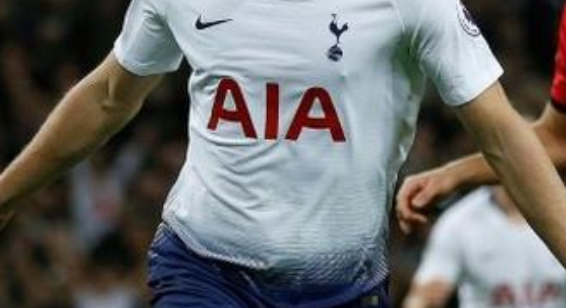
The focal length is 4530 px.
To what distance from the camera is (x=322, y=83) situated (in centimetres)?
1258

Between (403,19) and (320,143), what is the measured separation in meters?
0.43

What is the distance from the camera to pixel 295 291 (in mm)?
12996

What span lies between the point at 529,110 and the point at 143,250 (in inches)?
345

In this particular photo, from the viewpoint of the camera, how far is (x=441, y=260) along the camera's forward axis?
78.3ft

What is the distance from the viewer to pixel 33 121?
33779mm

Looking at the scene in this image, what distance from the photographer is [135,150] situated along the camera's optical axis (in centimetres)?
3422

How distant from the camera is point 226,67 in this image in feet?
41.6

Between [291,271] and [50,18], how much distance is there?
2303 centimetres

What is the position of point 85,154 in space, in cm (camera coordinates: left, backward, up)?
(59, -1348, 0)

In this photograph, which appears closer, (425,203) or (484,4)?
(425,203)

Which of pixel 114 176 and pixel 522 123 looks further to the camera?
pixel 114 176

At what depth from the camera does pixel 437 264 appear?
23819mm

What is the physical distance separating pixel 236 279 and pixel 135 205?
19.6 metres

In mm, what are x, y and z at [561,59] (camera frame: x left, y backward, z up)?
(-944, -15342, 320)

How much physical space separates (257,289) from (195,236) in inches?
11.0

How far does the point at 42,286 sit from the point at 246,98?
18425 millimetres

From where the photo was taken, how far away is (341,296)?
13.1 metres

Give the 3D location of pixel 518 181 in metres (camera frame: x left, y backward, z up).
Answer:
(-0.66, -12.63, -0.08)

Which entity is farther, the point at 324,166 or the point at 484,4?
the point at 484,4

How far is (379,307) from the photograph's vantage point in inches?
527
